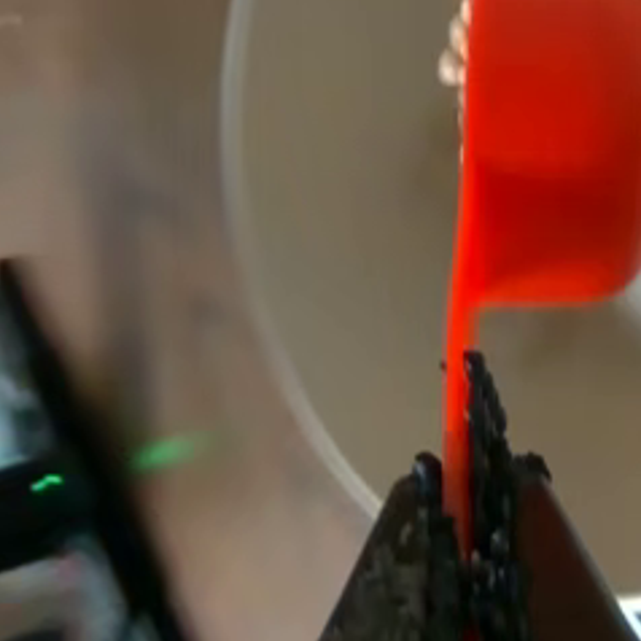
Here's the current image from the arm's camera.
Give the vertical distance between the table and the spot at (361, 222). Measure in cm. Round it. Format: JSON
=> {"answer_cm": 7}
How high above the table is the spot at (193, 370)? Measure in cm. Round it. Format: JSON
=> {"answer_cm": 0}
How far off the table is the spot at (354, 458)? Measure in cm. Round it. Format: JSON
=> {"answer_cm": 10}
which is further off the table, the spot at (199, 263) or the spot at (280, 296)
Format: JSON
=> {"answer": "spot at (280, 296)"}
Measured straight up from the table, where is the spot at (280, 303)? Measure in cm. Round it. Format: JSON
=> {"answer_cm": 10}
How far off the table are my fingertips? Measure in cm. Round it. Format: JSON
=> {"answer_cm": 15}
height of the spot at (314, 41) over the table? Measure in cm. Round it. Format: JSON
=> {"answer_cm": 9}
